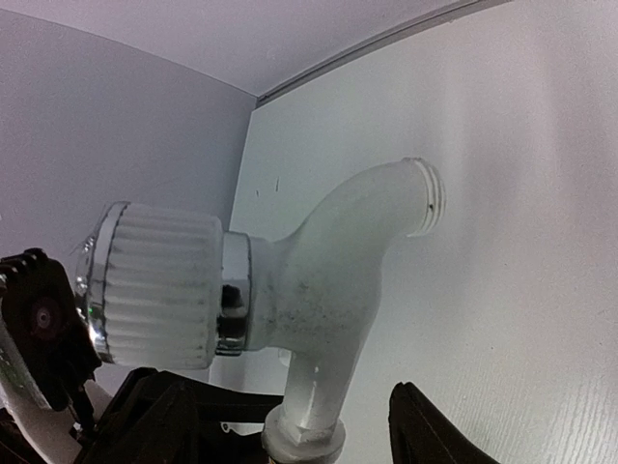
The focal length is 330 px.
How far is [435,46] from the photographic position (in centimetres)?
34.6

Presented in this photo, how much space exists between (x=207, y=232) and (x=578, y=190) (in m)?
0.282

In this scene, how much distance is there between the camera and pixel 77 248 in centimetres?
50.6

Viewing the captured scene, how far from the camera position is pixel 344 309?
8.3 centimetres

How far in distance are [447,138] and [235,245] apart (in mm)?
308

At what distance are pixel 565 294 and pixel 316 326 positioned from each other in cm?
24.0

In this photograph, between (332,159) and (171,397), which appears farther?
(332,159)

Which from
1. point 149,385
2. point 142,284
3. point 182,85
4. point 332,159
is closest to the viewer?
point 142,284

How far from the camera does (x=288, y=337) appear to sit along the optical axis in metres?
0.081

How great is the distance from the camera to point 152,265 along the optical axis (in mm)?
70

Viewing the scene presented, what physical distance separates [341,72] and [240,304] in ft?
1.609

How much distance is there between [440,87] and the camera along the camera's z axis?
1.092 ft

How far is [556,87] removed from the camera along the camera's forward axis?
0.740 ft

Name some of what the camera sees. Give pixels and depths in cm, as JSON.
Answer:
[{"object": "faucet", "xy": [328, 290], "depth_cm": 8.3}]

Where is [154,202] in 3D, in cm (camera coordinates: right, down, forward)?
(-28.3, -5.8, 59.5)

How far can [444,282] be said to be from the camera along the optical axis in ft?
0.967

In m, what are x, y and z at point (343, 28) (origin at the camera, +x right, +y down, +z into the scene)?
(0.065, -0.323, 0.457)

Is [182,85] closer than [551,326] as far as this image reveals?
No
